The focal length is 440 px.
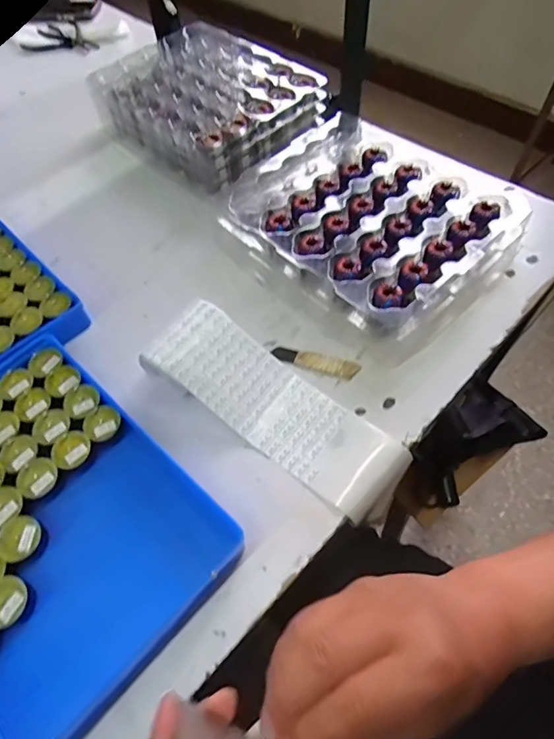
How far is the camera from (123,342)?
525 mm

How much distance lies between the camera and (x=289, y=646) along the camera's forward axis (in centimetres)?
23.8

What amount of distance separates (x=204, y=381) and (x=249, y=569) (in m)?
0.179

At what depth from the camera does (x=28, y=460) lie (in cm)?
41.3

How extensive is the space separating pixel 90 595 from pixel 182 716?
16.3 cm

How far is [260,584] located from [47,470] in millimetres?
219

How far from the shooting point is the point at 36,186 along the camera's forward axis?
76.8 cm

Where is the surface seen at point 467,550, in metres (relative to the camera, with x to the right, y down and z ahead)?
(0.453, 0.431, 1.056)

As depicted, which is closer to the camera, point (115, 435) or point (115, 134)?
point (115, 435)

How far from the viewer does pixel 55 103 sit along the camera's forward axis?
86.0 cm

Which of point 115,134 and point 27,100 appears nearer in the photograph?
point 115,134

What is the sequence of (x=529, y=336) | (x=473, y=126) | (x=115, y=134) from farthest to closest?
(x=473, y=126)
(x=529, y=336)
(x=115, y=134)

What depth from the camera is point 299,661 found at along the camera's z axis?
0.226m

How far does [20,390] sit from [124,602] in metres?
0.237

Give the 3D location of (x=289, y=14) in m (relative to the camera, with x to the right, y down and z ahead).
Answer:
(0.067, -1.858, 2.324)

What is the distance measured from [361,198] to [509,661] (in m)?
0.473

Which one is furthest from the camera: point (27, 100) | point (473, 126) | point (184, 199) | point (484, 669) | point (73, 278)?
point (473, 126)

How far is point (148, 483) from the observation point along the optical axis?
1.402ft

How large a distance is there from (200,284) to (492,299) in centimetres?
35.2

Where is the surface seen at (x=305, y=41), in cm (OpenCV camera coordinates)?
(15.4, -175.4, 237.4)

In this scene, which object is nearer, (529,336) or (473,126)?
(529,336)

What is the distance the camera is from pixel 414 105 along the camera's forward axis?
198.8 centimetres

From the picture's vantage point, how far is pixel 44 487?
40.0cm
